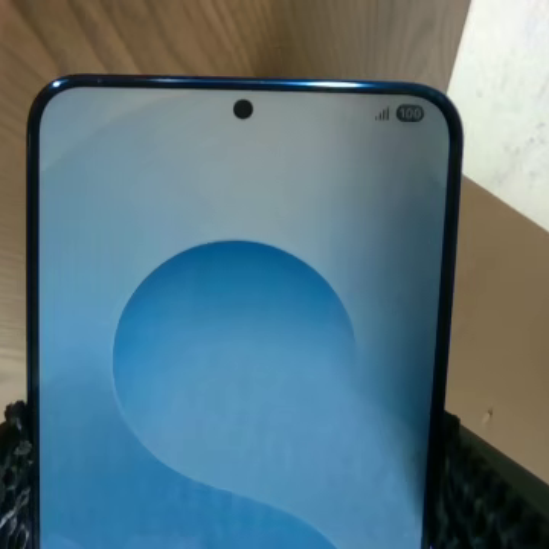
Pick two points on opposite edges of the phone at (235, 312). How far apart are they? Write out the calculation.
Physical size ~ 7.8 cm
Edge pixels: (28, 312), (449, 312)
Size in pixels = 449 - 28 = 421 px
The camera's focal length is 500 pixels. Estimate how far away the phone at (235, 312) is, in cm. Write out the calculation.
Distance = focal length * physical size / size in pixels = 500 * 7.8 / 421 = 9.3 cm
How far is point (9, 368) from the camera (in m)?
0.348
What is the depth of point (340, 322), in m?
0.091
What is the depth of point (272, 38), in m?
0.313
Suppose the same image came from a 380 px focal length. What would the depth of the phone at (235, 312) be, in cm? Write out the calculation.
Distance = focal length * physical size / size in pixels = 380 * 7.8 / 421 = 7.0 cm
